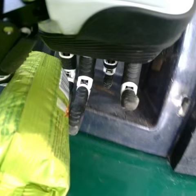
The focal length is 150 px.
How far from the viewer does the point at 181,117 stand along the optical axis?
178 millimetres

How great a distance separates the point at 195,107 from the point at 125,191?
126mm

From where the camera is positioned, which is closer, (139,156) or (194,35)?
(194,35)

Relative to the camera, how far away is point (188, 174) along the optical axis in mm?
173

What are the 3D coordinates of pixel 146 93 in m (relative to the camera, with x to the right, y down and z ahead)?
(0.116, -0.010, 0.345)

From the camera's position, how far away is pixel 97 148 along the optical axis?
0.199m

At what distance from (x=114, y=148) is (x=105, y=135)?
24mm

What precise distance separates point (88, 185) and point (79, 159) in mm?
40

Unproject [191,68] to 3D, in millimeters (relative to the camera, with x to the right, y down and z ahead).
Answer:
(116, -36, 162)

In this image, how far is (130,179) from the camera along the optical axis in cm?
15.5

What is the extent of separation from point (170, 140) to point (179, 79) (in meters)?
0.084

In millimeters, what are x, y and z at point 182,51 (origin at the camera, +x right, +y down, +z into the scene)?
(105, -57, 161)

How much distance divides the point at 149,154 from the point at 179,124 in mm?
60

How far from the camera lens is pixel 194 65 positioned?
6.28 inches

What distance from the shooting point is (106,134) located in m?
0.205

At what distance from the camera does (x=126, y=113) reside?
0.225 meters

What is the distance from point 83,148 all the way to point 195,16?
0.738ft

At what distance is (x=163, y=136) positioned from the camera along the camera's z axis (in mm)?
188

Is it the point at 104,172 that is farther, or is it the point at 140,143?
the point at 140,143

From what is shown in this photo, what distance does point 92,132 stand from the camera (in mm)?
208

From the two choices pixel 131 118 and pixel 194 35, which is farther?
pixel 131 118
